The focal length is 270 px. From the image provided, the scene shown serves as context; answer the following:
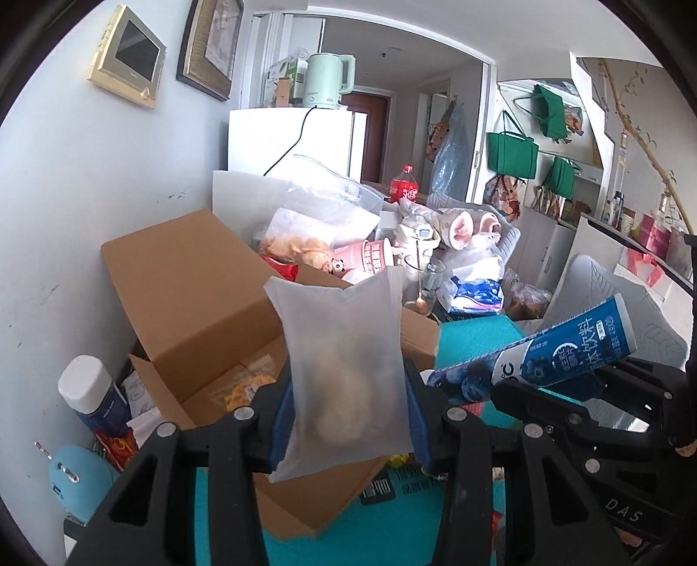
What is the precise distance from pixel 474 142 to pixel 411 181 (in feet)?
4.29

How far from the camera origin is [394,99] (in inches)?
116.62

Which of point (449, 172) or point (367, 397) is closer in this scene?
point (367, 397)

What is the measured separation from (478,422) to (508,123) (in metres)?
2.32

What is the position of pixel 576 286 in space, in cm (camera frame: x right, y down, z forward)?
(58.8, -2.1, 50.1)

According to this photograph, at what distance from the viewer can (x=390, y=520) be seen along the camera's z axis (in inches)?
7.80

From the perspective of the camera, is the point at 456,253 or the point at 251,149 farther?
the point at 251,149

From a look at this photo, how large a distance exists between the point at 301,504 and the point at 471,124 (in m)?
2.31

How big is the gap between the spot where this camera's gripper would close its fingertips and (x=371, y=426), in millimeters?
35

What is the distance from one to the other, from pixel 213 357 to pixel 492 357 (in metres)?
0.31

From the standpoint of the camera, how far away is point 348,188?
44.7cm

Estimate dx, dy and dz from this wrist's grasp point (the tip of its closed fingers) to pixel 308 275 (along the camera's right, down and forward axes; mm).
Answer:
(-56, -63, 256)

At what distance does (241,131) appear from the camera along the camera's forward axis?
0.77m

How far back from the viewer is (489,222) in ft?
1.95

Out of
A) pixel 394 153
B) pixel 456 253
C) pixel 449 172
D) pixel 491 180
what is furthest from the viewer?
pixel 394 153

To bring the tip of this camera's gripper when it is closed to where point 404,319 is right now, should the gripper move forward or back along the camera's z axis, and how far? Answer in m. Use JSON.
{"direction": "forward", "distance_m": 0.190}

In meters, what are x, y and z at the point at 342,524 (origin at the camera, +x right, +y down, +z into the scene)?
(-0.005, 0.230, 0.193)

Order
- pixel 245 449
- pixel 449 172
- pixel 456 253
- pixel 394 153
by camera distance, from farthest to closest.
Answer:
pixel 394 153 → pixel 449 172 → pixel 456 253 → pixel 245 449

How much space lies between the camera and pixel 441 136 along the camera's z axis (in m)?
1.98

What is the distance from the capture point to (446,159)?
191.4cm

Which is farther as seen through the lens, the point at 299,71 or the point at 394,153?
the point at 394,153

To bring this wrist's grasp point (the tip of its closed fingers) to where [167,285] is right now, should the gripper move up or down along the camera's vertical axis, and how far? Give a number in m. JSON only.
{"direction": "up", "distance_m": 0.047}

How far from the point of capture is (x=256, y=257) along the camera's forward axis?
41.0 cm

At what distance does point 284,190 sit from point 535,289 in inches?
73.78

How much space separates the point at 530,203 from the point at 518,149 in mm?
668

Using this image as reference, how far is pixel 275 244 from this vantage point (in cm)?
51.2

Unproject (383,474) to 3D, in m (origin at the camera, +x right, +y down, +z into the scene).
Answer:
(0.040, 0.201, 0.248)
